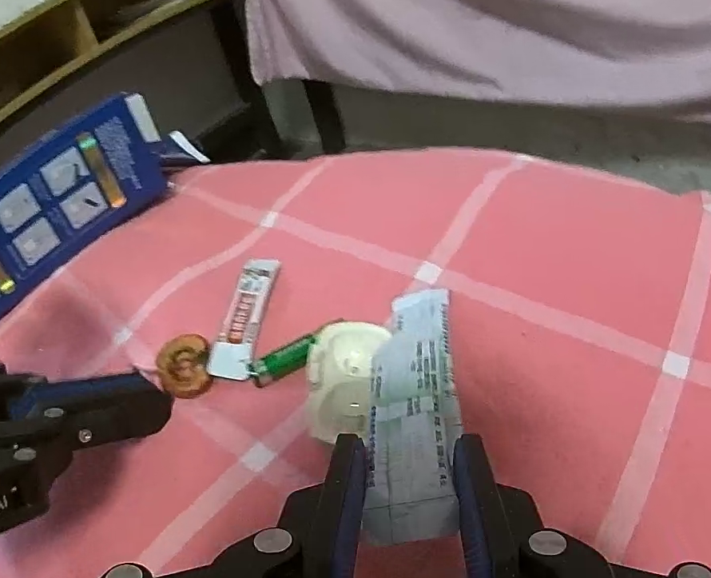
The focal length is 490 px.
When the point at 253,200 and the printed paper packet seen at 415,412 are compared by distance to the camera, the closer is the printed paper packet seen at 415,412.
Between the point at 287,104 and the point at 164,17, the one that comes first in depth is the point at 164,17.
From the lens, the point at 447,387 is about 13.4 cm away.
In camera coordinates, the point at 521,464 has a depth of 12.8 cm.
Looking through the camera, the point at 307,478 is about 14.1 cm away.
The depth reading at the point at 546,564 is 6.6 cm.
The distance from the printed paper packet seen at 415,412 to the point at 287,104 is 141.9 cm.
